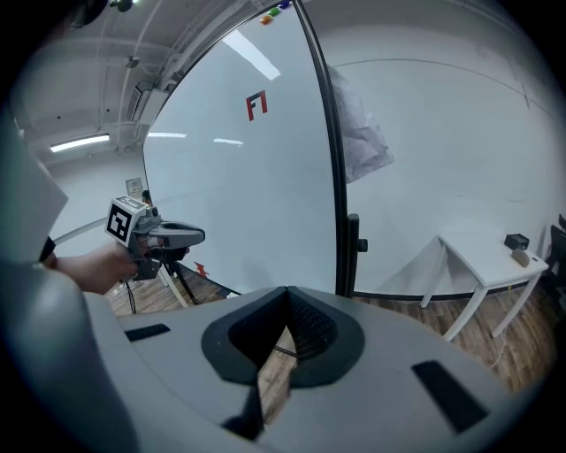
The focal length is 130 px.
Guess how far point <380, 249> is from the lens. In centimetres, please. Around 100.5 centimetres.
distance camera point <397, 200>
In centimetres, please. Around 82.7 centimetres.
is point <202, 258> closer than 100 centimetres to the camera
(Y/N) Y.
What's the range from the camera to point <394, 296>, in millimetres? Around 1060 millimetres.
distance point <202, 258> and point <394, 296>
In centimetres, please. Around 172.6 centimetres.
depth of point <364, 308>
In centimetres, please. Around 6.7 centimetres.
